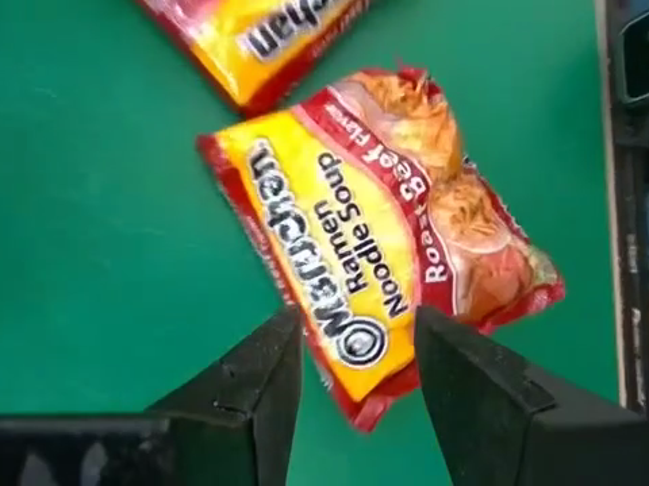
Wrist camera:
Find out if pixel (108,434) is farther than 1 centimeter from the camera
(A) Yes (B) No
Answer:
A
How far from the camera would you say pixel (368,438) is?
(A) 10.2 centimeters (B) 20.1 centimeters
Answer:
B
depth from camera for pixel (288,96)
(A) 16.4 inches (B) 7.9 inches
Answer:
B
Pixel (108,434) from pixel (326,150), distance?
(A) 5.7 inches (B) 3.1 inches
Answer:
A
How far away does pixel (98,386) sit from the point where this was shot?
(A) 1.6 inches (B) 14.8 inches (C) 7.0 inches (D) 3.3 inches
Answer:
C
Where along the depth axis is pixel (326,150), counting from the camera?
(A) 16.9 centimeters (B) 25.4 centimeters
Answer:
A
